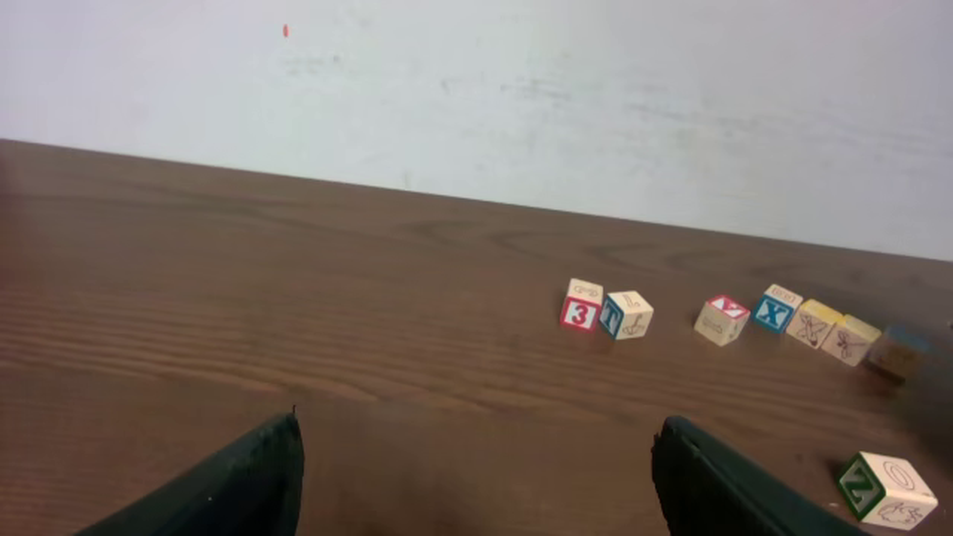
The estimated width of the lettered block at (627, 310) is 4.0 centimetres.
